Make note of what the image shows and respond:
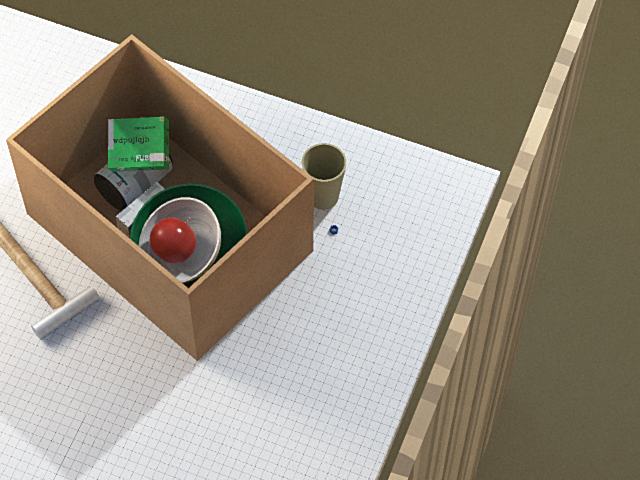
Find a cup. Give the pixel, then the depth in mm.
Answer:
[325,173], 2748 mm

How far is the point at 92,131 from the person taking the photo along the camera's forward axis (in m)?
2.728

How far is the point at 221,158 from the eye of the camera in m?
2.709

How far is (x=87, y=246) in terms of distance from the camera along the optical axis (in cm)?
262.5

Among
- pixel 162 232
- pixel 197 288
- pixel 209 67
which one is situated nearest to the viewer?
pixel 197 288

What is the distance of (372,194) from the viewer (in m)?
2.766

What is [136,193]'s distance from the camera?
8.883 ft

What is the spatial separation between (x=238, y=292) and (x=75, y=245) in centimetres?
28.1

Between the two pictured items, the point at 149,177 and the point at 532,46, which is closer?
the point at 149,177

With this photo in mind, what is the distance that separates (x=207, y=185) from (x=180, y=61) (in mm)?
1142

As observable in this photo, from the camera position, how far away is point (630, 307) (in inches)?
140.38

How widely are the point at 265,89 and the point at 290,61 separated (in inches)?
3.67

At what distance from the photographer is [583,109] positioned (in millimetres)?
3803

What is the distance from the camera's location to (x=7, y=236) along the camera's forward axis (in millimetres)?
2696

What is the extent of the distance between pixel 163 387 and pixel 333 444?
271 millimetres

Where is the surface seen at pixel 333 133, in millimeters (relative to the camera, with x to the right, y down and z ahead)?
(22, -174, 2822)

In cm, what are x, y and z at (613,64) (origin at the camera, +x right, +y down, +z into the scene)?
(65.6, -39.2, 386.2)

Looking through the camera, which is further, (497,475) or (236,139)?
(497,475)

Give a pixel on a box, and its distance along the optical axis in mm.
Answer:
(138,144), 2662 mm
